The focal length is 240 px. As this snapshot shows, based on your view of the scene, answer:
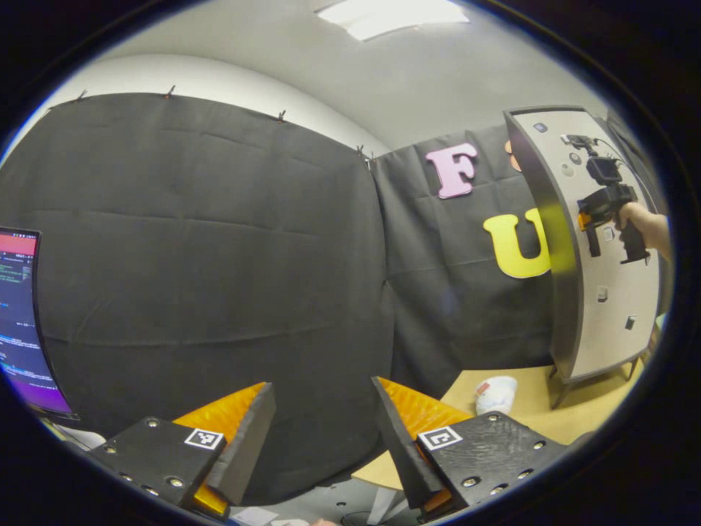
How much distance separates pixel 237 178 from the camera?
0.738m

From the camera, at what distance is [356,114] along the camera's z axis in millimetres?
2473

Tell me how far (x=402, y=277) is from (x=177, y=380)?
1.143 meters

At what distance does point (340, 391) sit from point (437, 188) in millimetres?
1287

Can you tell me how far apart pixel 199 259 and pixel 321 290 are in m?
0.501

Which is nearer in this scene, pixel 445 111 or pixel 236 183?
pixel 236 183

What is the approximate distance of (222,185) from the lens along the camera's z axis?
686 mm

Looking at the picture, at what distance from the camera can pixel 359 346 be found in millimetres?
1037

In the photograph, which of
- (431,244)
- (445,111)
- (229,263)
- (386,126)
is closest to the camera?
(229,263)

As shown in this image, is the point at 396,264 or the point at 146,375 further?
the point at 396,264

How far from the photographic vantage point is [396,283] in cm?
125.9

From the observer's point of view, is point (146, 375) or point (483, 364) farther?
point (483, 364)

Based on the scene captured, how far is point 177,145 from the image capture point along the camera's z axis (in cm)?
55.0

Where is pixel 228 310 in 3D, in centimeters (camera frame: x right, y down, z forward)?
(-36.6, 16.7, 62.6)

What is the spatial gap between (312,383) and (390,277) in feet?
2.486

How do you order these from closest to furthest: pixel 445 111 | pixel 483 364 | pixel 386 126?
pixel 483 364, pixel 445 111, pixel 386 126

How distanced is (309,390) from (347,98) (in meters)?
3.121

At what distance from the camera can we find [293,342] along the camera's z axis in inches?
30.64

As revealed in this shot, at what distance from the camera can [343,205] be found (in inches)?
47.15

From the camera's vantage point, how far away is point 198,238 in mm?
593

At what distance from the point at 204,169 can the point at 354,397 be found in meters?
1.256

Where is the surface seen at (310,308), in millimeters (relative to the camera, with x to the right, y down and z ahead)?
(-151, 201, 875)

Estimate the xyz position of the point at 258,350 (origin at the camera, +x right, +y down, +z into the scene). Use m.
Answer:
(-0.292, 0.324, 0.664)
